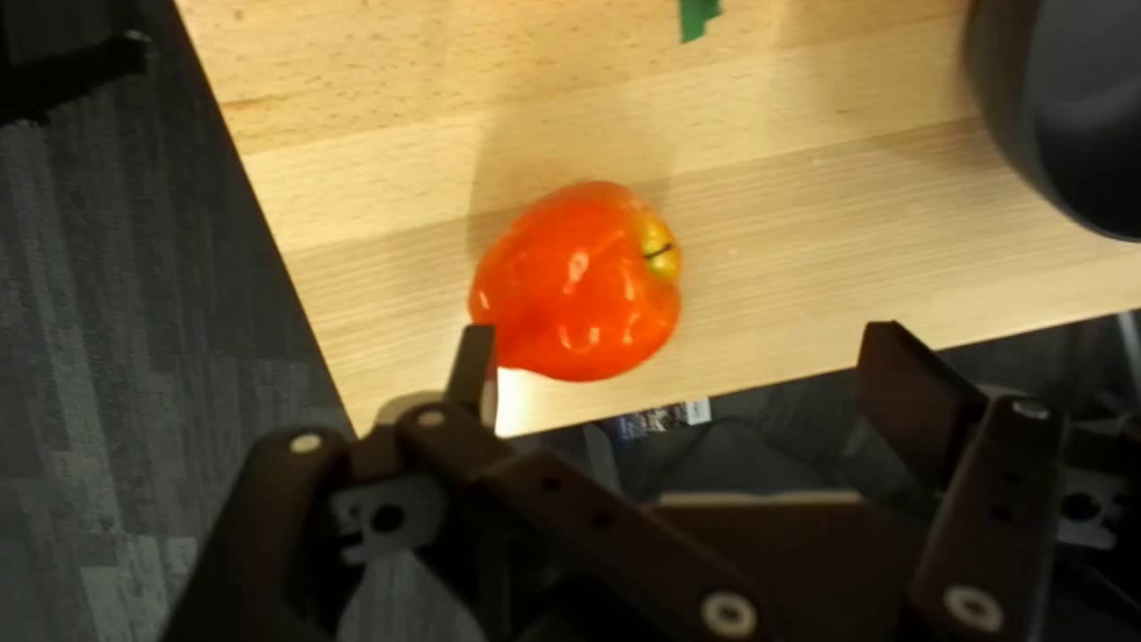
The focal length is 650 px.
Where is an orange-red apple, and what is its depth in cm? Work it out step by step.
Location: (579, 280)
Endpoints: (472, 281), (677, 281)
Size in pixels = 677 - 472 = 205 px
True size: about 7.8 cm
Depth = focal length * true size / size in pixels = 650 * 7.8 / 205 = 24.7 cm
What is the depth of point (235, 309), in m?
1.20
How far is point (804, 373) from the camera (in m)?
0.34
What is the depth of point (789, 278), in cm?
31.5
